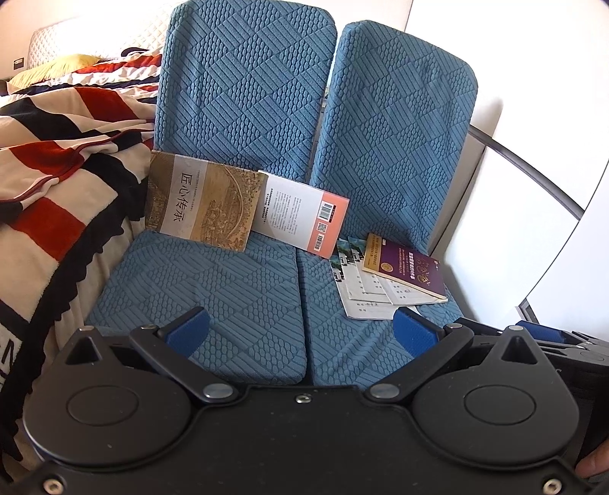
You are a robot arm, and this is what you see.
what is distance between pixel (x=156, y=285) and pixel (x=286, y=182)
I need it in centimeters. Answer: 34.9 cm
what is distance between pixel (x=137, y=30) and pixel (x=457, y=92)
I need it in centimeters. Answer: 186.2 cm
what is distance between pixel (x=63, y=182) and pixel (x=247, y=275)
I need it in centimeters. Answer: 42.4 cm
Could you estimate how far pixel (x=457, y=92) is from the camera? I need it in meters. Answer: 0.562 m
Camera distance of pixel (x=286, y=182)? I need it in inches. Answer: 24.8 in
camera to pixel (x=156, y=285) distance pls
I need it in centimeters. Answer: 49.9 cm
